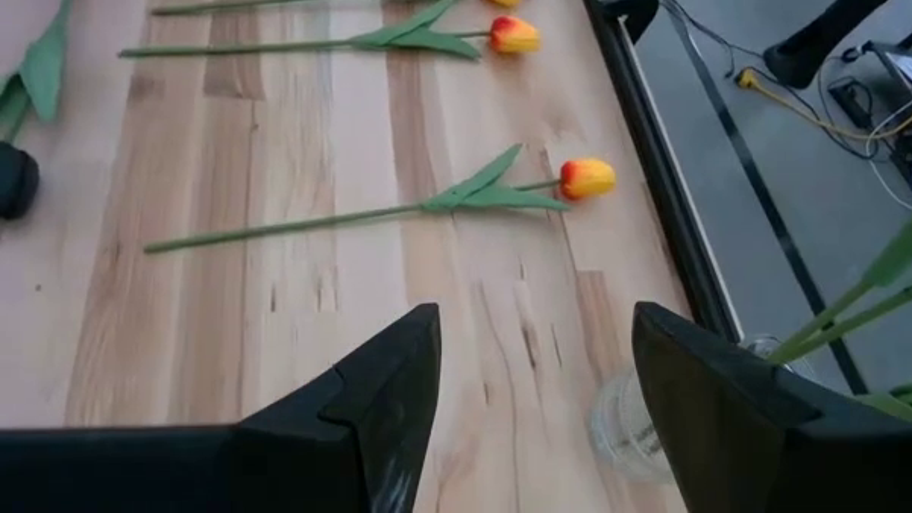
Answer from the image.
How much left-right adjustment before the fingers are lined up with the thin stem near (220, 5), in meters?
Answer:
Left: 0.225 meters
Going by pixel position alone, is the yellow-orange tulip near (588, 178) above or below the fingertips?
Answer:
Above
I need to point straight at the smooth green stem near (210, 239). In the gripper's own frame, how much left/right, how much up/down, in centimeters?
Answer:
Left: 18.4 centimeters, then down: 4.7 centimeters
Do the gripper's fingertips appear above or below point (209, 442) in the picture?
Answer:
Above
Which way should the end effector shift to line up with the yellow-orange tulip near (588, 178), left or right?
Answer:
Right
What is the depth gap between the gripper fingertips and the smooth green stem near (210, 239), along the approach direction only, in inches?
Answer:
7.3 inches
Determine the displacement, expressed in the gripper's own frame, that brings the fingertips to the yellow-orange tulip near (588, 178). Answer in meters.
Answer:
Right: 0.064 meters, then down: 0.033 meters, then forward: 0.284 meters
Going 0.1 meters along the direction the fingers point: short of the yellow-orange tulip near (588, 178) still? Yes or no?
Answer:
Yes
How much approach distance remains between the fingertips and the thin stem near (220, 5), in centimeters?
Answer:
32.7 centimeters
